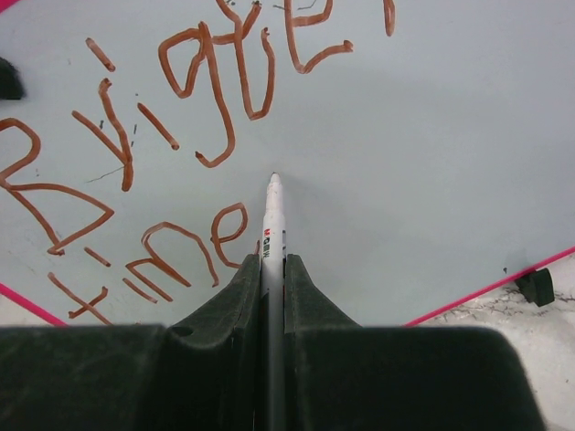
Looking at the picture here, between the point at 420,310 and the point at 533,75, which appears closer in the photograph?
the point at 533,75

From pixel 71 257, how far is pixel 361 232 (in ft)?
0.530

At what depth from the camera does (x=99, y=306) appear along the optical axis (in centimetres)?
20.9

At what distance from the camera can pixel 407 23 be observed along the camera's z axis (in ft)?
0.518

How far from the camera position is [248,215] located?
0.640 ft

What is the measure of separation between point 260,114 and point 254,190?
0.131 feet

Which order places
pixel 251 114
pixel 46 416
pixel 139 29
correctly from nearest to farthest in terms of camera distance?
pixel 46 416, pixel 139 29, pixel 251 114

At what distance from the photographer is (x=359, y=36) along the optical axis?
0.157m

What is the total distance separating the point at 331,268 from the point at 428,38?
13.8cm

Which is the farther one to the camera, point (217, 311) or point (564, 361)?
point (564, 361)

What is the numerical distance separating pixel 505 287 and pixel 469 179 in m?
0.130

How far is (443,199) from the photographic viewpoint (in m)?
0.217

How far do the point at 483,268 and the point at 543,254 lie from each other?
5.1 centimetres

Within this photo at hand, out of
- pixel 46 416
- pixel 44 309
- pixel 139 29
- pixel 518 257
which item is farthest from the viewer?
pixel 518 257

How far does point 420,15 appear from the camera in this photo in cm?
15.7

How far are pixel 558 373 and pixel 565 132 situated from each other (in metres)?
0.184

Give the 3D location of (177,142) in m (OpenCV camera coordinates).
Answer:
(-0.051, -0.033, 0.166)

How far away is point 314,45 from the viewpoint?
0.508 ft

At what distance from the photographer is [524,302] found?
28.3 cm

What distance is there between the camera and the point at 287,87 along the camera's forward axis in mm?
162

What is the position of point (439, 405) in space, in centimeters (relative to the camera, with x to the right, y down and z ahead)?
(1.3, 1.7, 3.1)

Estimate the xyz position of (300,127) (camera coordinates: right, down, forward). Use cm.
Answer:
(0.6, -4.3, 17.4)
